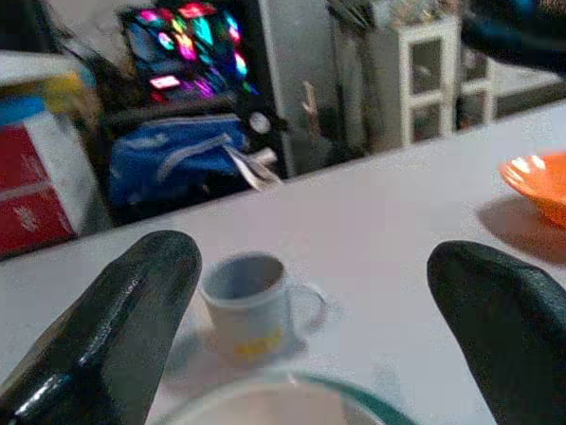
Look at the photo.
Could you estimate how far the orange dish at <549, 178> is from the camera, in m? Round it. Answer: around 0.52 m
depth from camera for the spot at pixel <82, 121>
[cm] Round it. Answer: around 97 cm
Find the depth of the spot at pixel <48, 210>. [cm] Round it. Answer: around 67 cm
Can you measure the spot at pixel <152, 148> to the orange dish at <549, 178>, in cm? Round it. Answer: around 67 cm
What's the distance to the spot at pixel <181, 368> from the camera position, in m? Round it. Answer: around 0.35 m
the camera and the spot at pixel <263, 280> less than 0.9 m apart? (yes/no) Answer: yes
